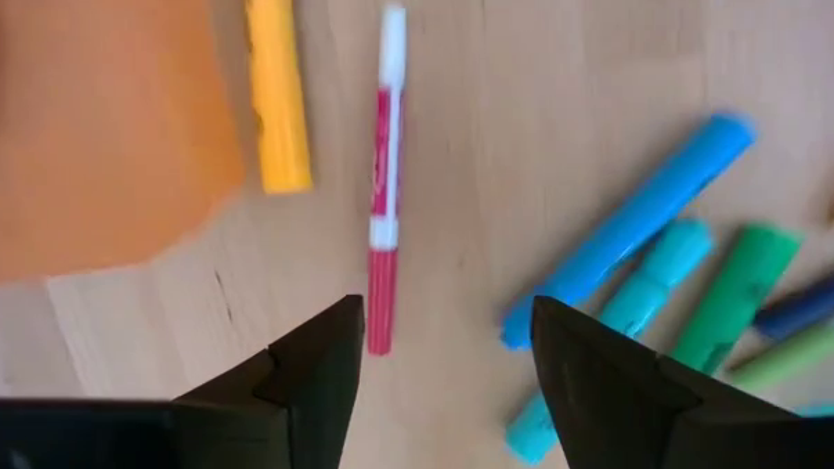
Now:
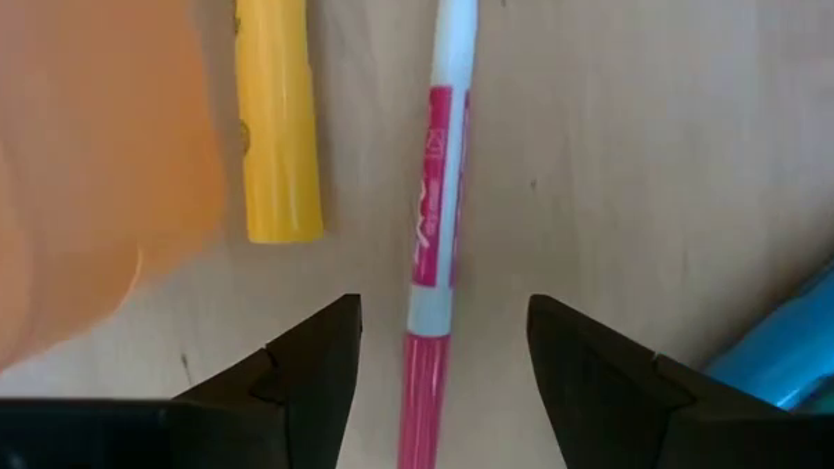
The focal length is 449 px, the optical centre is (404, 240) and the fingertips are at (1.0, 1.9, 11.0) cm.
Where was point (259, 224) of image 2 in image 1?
[270, 179]
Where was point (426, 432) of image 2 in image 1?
[385, 314]
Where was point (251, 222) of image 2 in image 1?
[264, 178]
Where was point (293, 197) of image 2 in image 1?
[292, 161]
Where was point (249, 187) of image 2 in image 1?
[263, 155]
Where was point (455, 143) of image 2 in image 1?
[395, 125]
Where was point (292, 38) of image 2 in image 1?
[287, 55]
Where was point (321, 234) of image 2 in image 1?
[311, 186]
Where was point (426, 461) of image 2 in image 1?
[386, 333]
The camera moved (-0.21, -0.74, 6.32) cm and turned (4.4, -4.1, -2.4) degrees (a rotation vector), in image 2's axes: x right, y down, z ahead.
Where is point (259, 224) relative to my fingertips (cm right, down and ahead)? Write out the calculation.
Same point in image 1: (270, 179)
Lens distortion: small
With the camera's turn undone = (270, 179) rotated by (-4.4, 4.1, 2.4) degrees = (307, 210)
Shift in x = 307 - 259 = 48 px
Pixels from centre = 307 - 404 = -97 px
Depth = (focal length × move right - pixels from centre × move ahead) / shift = (449 × (-0.21) - (-97) × 6.32) / 48 = (-94.29 - (-613.04)) / 48 = 518.75 / 48 = 10.8 cm
Right of the camera = (x - centre x) × depth / focal length = (259 - 404) × 10.8 / 449 = -3.5 cm
Down from the camera = (y - centre y) × depth / focal length = (224 - 240) × 10.8 / 449 = -0.4 cm
From the fingertips = (right, down, depth) - fingertips = (-3.5, -0.4, 10.8) - (1.0, 1.9, 11.0) = (-4.5, -2.3, -0.2) cm
Would the fingertips close on that exact spot? no
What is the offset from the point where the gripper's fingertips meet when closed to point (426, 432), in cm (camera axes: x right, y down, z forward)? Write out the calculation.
Same point in image 1: (385, 314)
Lens distortion: small
With the camera's turn undone = (385, 314) rotated by (-4.4, 4.1, 2.4) degrees = (413, 350)
Shift in y = 350 - 432 = -82 px
Pixels from centre = 350 - 240 = 110 px
Depth = (focal length × move down - pixels from centre × move ahead) / shift = (449 × (-0.74) - 110 × 6.32) / (-82) = (-332.26 - 695.2) / (-82) = -1027.46 / (-82) = 12.5 cm
Right of the camera = (x - centre x) × depth / focal length = (426 - 404) × 12.5 / 449 = 0.6 cm
Down from the camera = (y - centre y) × depth / focal length = (432 - 240) × 12.5 / 449 = 5.3 cm
From the fingertips = (right, down, depth) - fingertips = (0.6, 5.3, 12.5) - (1.0, 1.9, 11.0) = (-0.4, 3.4, 1.5) cm
Would the fingertips close on that exact spot? no
